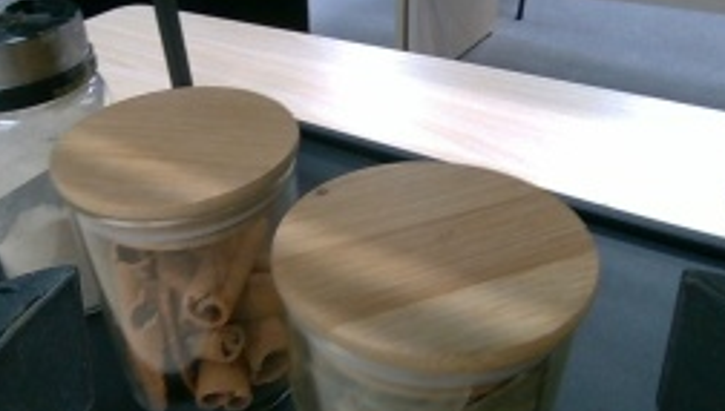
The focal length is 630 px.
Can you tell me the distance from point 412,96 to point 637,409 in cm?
32.1

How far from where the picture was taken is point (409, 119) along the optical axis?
0.49 metres

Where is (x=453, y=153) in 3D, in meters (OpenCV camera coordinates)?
(0.062, -0.035, 0.443)

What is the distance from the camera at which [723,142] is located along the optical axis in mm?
441

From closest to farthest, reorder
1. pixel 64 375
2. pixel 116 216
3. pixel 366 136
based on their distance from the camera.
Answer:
pixel 64 375
pixel 116 216
pixel 366 136

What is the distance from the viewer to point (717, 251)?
0.33 metres

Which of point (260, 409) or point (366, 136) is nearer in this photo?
point (260, 409)

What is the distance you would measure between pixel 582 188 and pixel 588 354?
0.15 meters

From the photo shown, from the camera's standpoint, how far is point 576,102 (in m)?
0.50

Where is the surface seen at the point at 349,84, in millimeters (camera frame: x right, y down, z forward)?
(-12, -102, 538)

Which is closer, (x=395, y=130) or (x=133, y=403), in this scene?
(x=133, y=403)

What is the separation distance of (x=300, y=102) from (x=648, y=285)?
0.30 meters

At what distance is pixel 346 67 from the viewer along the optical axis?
1.864 ft

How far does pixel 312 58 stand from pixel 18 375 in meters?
0.54

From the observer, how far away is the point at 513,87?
530 millimetres

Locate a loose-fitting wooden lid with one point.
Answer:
(435, 262)

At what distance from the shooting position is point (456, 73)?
1.817 ft

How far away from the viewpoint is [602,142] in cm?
45.2
